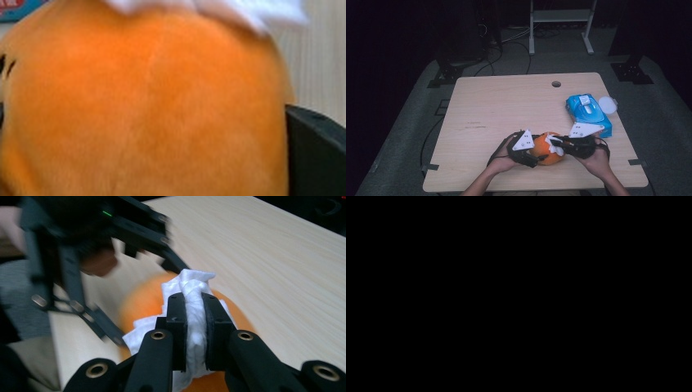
Which one's nearer, the spot at (x=317, y=36) or the spot at (x=121, y=92)?
Options: the spot at (x=121, y=92) | the spot at (x=317, y=36)
Answer:
the spot at (x=121, y=92)
Could you estimate how far the toy at (x=138, y=135) is from the camera?
Options: 7.1 cm | 1.5 cm | 3.2 cm | 0.7 cm
Answer:
7.1 cm
Judging from the image, how far is the spot at (x=127, y=143) from the toy at (x=138, y=135)?
Answer:
0.2 cm
Measure how far the spot at (x=108, y=121) and the spot at (x=18, y=85) are from each other.
Answer:
2.1 cm
